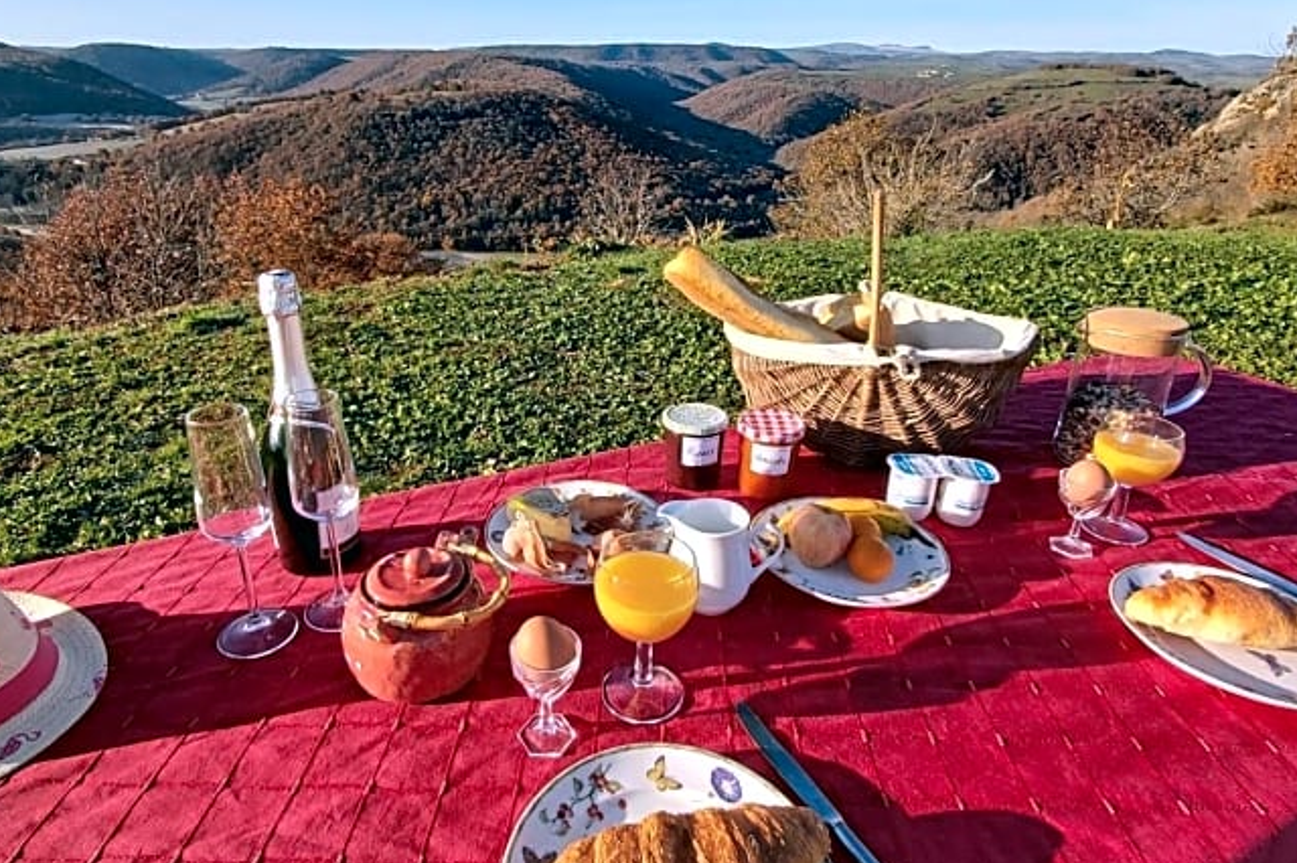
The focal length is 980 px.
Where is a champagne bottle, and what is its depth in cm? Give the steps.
Position in the image: (276, 428)
Edge pixels: (272, 270), (309, 574)
Apparent size = √((309 - 272)² + (574 - 270)²) = 306 px
Real size ≈ 26.1 cm
Depth = focal length × real size / apparent size = 980 × 26.1 / 306 = 83.6 cm
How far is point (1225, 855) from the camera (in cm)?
62.5
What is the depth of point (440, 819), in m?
0.65
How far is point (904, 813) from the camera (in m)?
0.64
